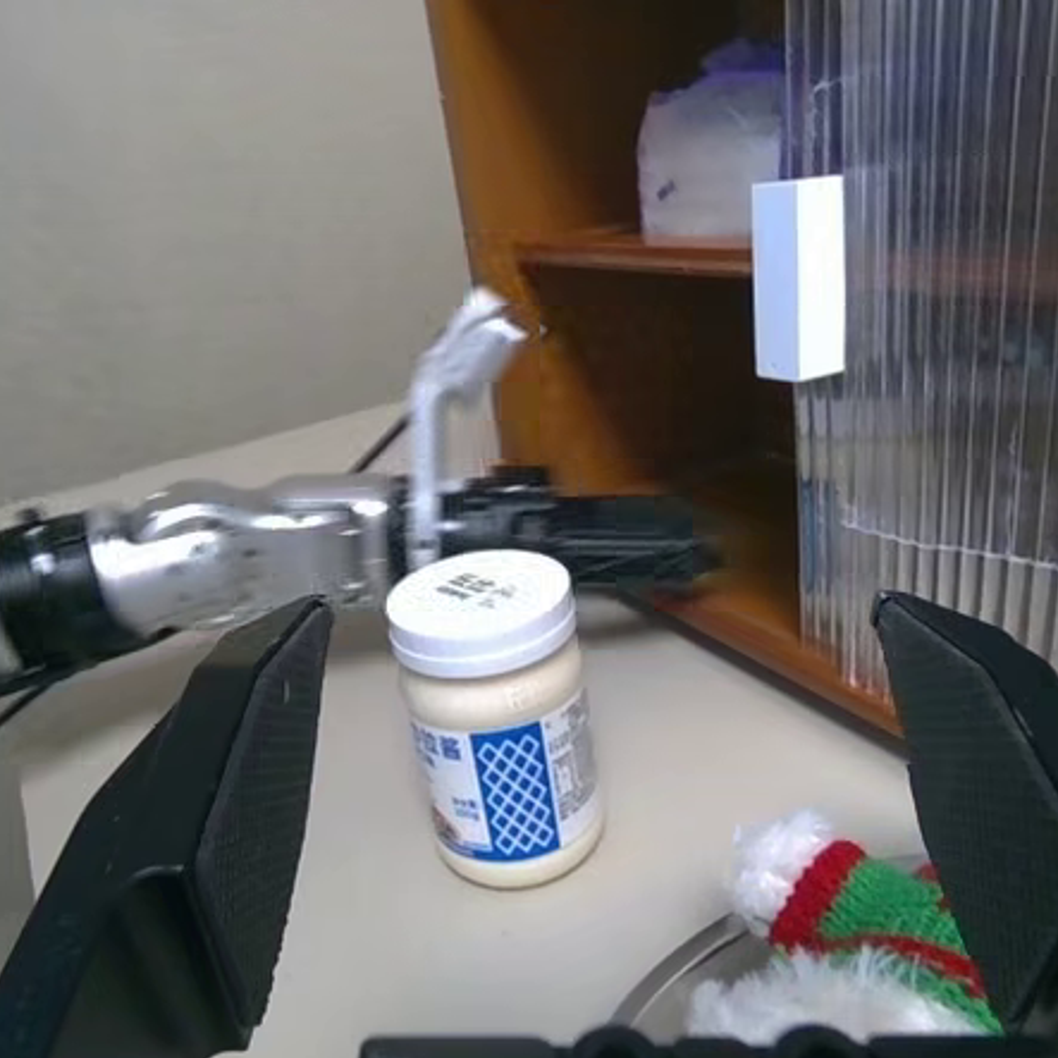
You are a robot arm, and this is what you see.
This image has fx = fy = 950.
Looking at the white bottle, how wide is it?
about 5.3 cm
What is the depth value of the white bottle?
about 27.1 cm
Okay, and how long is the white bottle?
about 10.5 cm
